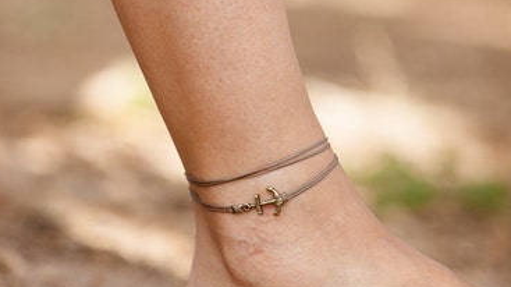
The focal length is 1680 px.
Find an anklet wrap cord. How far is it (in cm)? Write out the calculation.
Pixel: (274, 192)
Edges: (197, 202), (337, 162)
Size in pixels = √((337 − 197)² + (202 − 162)²) = 146 px
Real size ≈ 6.9 cm
Distance = focal length × real size ÷ size in pixels = 1680 × 6.9 ÷ 146 = 79.4 cm
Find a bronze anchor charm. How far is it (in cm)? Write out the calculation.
Pixel: (262, 202)
Edges: (230, 209), (286, 197)
Size in pixels = √((286 − 230)² + (209 − 197)²) = 57 px
Real size ≈ 2.7 cm
Distance = focal length × real size ÷ size in pixels = 1680 × 2.7 ÷ 57 = 79.6 cm
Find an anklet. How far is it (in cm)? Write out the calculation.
Pixel: (263, 202)
Edges: (203, 208), (337, 163)
Size in pixels = √((337 − 203)² + (208 − 163)²) = 141 px
Real size ≈ 6.6 cm
Distance = focal length × real size ÷ size in pixels = 1680 × 6.6 ÷ 141 = 78.6 cm
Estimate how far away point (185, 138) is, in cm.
79.5
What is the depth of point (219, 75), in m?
0.772
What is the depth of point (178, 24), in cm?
77.1
